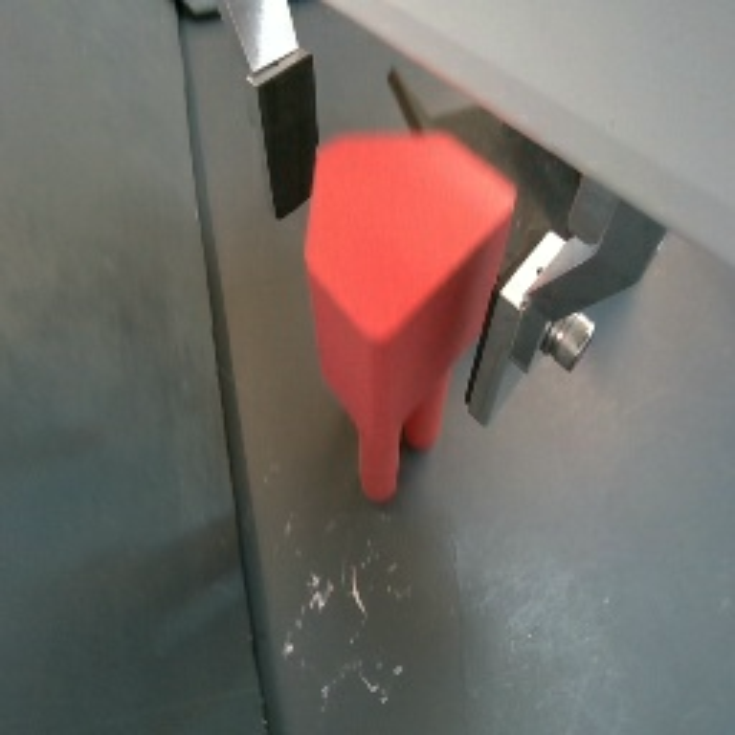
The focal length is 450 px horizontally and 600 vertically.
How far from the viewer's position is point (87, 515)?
13.9 centimetres

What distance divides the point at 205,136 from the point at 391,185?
22.2 centimetres

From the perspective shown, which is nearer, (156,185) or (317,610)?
(317,610)

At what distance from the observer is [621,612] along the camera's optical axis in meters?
0.167

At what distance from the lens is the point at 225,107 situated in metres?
0.308

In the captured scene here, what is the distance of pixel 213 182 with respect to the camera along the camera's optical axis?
0.907 feet

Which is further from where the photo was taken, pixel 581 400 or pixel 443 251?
pixel 581 400

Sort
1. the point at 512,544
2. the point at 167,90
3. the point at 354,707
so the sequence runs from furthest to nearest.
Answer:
the point at 167,90 → the point at 512,544 → the point at 354,707

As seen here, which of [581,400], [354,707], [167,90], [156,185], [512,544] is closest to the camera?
[354,707]

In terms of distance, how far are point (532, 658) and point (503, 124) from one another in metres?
0.226

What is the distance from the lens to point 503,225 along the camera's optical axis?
118 millimetres

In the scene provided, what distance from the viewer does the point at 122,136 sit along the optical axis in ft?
0.772

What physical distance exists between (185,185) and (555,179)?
21.2 cm

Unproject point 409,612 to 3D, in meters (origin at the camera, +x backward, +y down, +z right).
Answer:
(-0.170, 0.070, 0.019)

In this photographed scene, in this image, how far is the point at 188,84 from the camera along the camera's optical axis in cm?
32.2

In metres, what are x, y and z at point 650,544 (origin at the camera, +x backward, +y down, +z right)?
(-0.177, 0.053, 0.116)

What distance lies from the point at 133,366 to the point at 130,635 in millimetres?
77

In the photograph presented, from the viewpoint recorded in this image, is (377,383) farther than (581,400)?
No

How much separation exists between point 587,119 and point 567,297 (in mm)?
45

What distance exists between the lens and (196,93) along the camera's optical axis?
31.7 cm

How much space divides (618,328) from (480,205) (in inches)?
5.63

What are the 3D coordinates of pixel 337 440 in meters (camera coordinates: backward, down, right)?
(-0.201, 0.025, -0.010)

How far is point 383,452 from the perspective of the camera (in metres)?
0.152
